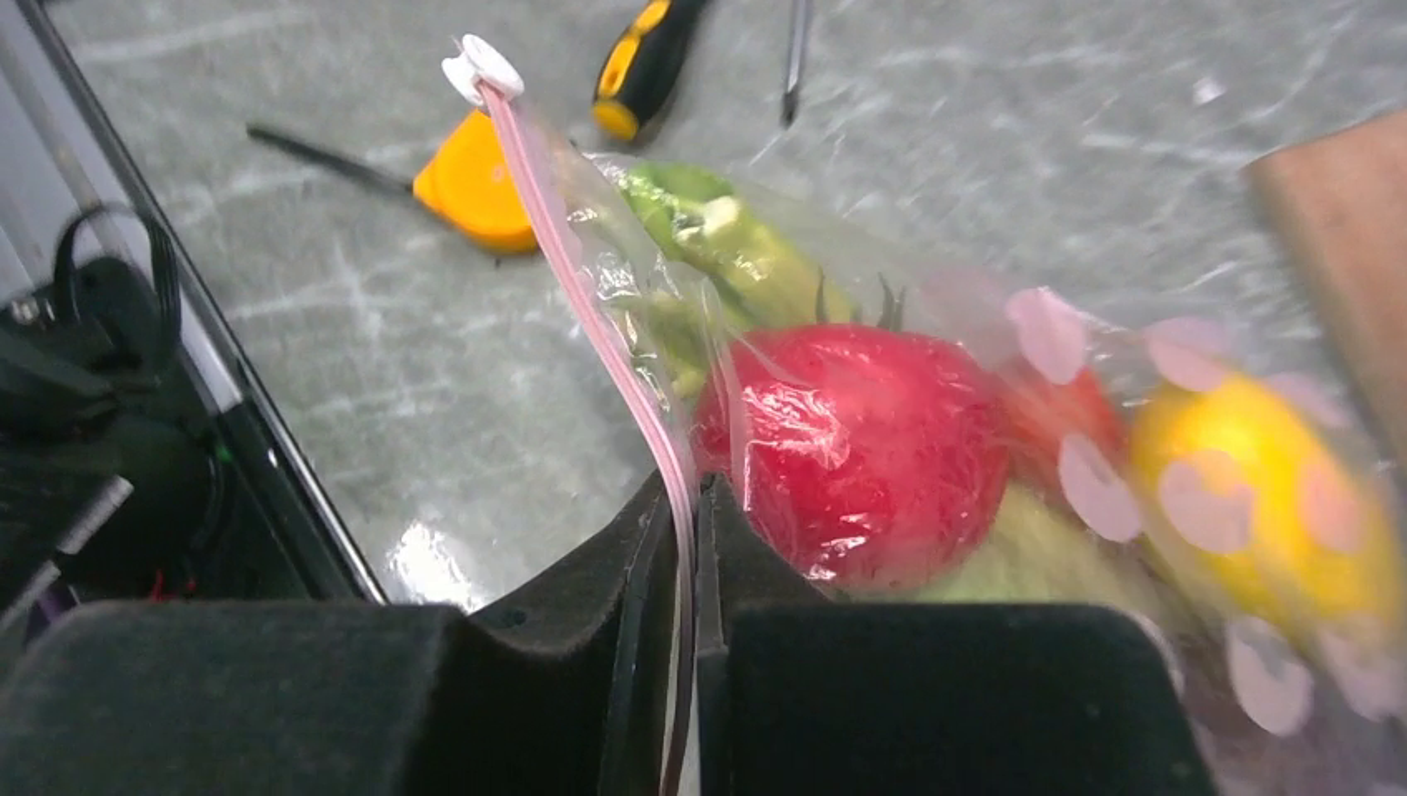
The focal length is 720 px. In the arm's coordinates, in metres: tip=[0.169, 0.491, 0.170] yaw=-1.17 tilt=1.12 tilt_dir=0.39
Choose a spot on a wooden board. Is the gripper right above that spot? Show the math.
Wooden board: pixel (1331, 183)
Spot straight below the gripper: (696, 529)
Offset right in the picture ≈ 0.284 m
Offset up in the picture ≈ 0.153 m
Picture right, in the arm's axes = (cos(yaw), sin(yaw)) = (cos(-1.17), sin(-1.17)) = (0.390, -0.921)
Picture up, in the arm's axes = (-sin(yaw), cos(yaw)) = (0.921, 0.390)
Move = offset right · picture right + offset up · picture up = 0.284 · (0.390, -0.921) + 0.153 · (0.921, 0.390) = (0.252, -0.202) m
New position = tip + move = (0.169, 0.491) + (0.252, -0.202) = (0.421, 0.289) m
Distance to move = √(0.252² + (-0.202)²) = 0.323 m
Lined up (within 0.02 m)? 0.323 ≥ 0.02, so no
